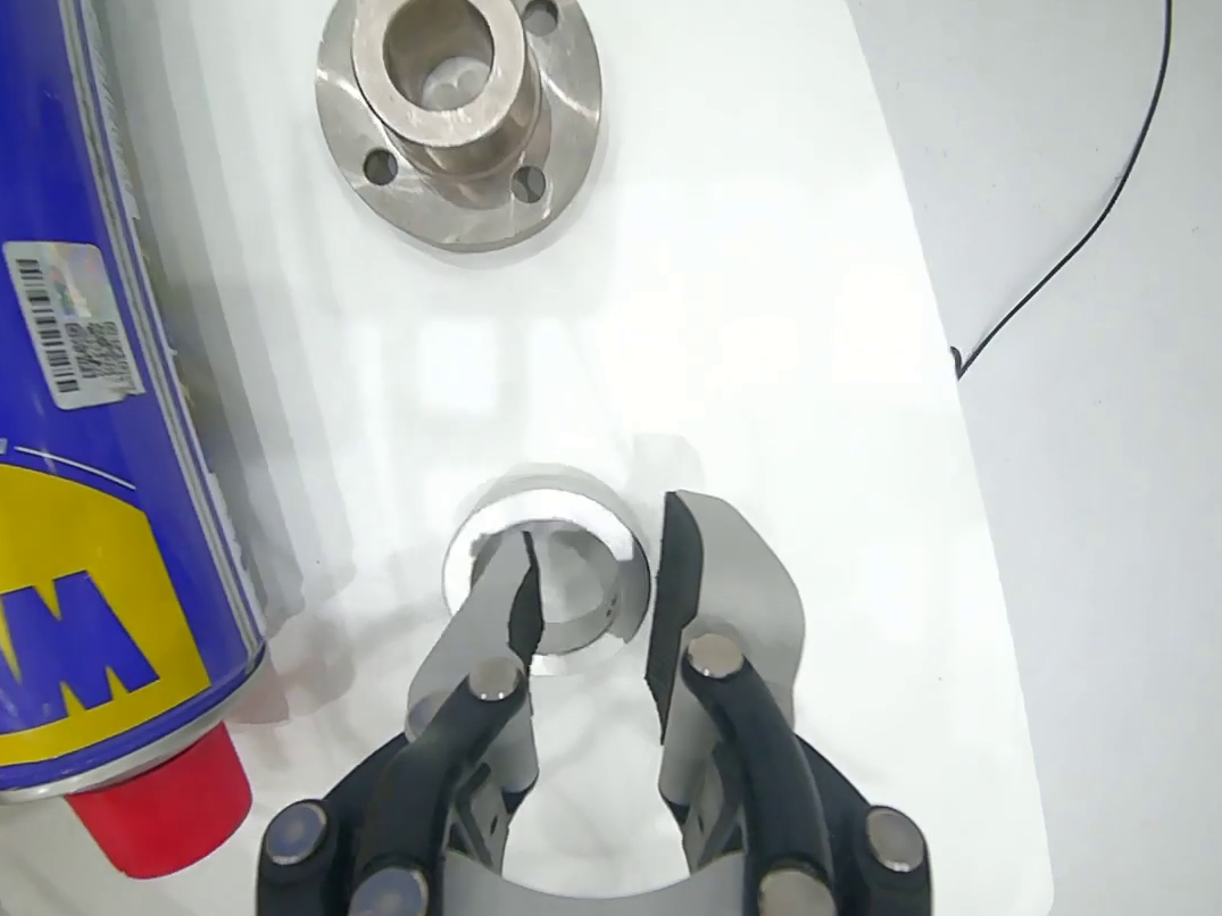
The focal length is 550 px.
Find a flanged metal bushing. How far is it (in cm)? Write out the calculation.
Position in the image: (457, 53)
Edges: (316, 91), (600, 91)
Apparent size = 600 - 316 = 284 px
Real size ≈ 5.9 cm
Distance from the camera = focal length × real size / apparent size = 550 × 5.9 / 284 = 11.4 cm
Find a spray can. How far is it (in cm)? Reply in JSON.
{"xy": [83, 611], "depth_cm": 9.0}
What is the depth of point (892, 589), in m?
0.156
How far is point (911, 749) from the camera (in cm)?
17.2
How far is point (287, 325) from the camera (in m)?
0.129
